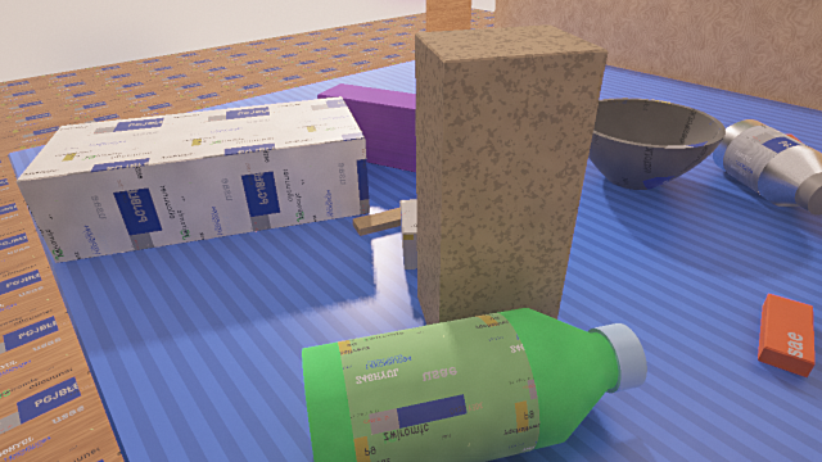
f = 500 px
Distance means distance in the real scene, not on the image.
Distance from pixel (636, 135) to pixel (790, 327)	245 millimeters
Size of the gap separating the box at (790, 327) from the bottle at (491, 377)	88 millimeters
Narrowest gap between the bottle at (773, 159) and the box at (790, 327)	118 millimeters
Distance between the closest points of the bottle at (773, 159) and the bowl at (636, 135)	21 millimeters
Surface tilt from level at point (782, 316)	0 degrees
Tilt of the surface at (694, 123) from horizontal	71 degrees
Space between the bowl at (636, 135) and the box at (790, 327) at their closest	123 millimeters
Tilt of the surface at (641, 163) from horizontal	63 degrees
